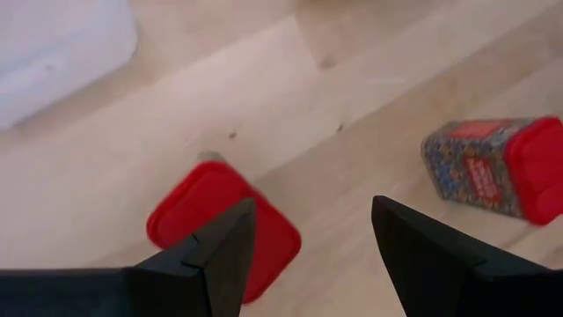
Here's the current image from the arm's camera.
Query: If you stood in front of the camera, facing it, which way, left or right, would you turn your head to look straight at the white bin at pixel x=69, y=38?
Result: right
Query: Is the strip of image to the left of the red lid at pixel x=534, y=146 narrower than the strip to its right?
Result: no
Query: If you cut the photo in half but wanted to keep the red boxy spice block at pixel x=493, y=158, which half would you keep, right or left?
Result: right
